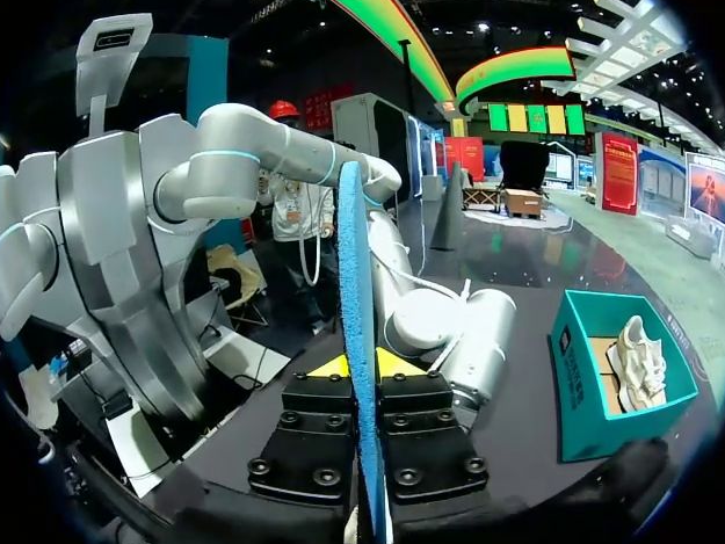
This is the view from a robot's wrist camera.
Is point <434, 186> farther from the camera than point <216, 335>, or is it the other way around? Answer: Point <434, 186>.
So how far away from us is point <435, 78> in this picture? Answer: About 5.48 m.
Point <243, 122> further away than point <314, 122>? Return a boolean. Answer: False
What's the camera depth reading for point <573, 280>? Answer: Close to 2.14 m.
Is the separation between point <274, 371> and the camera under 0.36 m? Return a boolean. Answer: False
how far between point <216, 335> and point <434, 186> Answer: 6.69 m
